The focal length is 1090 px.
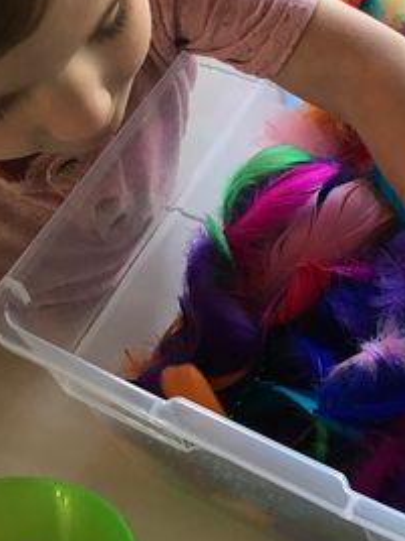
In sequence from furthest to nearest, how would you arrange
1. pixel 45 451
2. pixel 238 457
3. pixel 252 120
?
1. pixel 252 120
2. pixel 45 451
3. pixel 238 457

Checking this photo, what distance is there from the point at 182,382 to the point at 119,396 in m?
0.04

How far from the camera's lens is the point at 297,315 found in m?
0.64

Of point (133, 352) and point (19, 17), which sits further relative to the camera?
point (133, 352)

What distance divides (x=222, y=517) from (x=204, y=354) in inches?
3.6

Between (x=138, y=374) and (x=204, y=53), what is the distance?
208 millimetres

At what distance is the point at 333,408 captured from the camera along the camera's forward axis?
0.59 metres

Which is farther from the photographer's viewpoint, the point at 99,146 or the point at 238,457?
the point at 99,146

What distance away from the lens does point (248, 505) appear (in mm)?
596

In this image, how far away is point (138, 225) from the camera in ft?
2.41

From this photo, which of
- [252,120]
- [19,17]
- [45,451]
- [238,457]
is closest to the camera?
[19,17]

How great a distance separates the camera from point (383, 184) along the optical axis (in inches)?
26.0

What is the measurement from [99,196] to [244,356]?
14 centimetres

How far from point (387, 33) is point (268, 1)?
74 mm

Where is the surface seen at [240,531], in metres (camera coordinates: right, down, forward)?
(0.02, 0.14, 0.61)

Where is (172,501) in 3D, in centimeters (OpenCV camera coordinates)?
(-2, 13, 63)

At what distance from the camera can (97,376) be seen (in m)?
0.59

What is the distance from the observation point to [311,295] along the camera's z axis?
0.64 meters

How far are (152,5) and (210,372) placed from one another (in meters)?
0.22

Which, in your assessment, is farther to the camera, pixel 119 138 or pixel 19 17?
pixel 119 138

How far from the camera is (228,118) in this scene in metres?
0.80

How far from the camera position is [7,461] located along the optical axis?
65 centimetres

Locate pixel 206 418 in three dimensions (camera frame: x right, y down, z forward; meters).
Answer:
(0.00, 0.08, 0.56)
